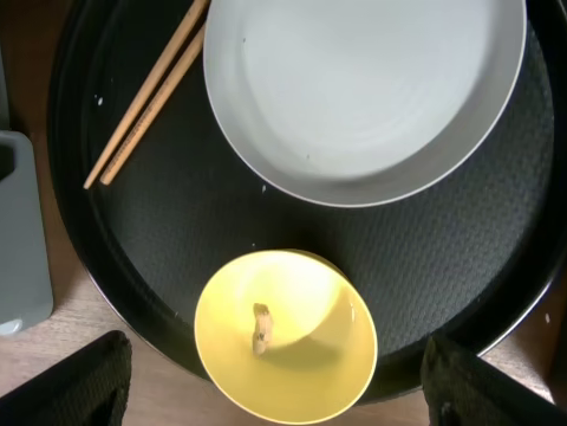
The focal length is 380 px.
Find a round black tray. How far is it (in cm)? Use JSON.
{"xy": [449, 255], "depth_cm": 25.6}
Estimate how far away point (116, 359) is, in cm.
8.7
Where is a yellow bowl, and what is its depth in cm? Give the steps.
Pixel: (297, 383)
Edge pixels: (195, 337), (376, 337)
Span in pixels = 376 - 195 = 181 px
Real span ≈ 11.5 cm
Distance = focal length * real span / span in pixels = 380 * 11.5 / 181 = 24.1 cm
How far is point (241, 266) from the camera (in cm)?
25.9
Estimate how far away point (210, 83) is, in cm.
25.7
